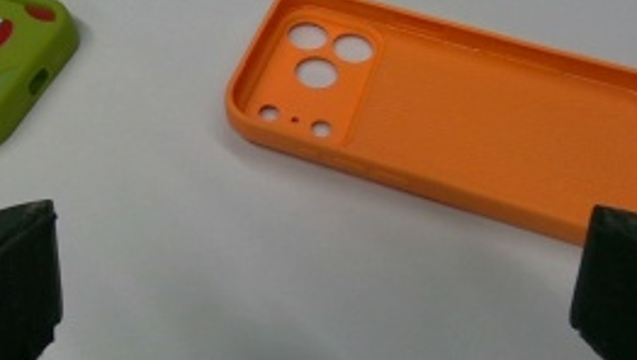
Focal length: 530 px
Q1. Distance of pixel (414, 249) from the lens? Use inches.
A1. It's 6.8 in away.

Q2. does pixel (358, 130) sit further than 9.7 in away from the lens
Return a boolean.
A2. False

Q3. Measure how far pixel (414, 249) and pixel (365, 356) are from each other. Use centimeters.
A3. About 3.8 cm.

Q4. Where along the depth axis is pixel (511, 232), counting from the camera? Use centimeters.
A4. I'd say 17.7 cm.

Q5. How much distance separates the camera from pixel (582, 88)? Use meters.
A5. It's 0.210 m away.

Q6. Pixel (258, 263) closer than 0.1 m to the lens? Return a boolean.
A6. False

